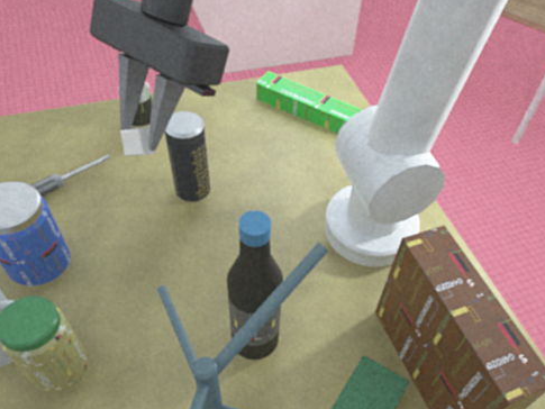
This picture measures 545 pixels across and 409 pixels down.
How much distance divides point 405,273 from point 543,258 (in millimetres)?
1255

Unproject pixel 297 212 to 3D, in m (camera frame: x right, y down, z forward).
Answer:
(0.039, 0.013, 0.796)

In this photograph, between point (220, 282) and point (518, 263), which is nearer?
point (220, 282)

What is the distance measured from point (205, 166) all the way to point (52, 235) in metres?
0.221

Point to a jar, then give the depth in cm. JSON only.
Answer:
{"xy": [20, 233], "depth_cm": 62.5}

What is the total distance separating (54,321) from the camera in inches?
21.04

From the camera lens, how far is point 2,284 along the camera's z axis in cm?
69.9

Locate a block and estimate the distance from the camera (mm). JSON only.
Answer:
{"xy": [136, 142], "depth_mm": 518}

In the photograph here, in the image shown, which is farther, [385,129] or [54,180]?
[54,180]

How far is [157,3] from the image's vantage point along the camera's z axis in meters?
0.460

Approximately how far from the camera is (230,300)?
1.815 feet

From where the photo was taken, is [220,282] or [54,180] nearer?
[220,282]

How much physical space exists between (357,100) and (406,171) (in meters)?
0.419

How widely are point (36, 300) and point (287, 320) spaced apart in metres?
0.292

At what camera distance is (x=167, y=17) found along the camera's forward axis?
1.524ft

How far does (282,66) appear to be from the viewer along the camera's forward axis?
7.304 ft

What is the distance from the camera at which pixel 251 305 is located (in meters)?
0.533

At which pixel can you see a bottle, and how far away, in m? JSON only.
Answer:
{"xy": [254, 284], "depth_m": 0.518}

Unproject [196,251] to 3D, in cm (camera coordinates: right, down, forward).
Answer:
(-10.7, 6.7, 74.3)

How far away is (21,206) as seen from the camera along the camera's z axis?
63.0cm

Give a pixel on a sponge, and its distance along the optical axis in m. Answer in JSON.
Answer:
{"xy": [370, 392], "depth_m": 0.578}
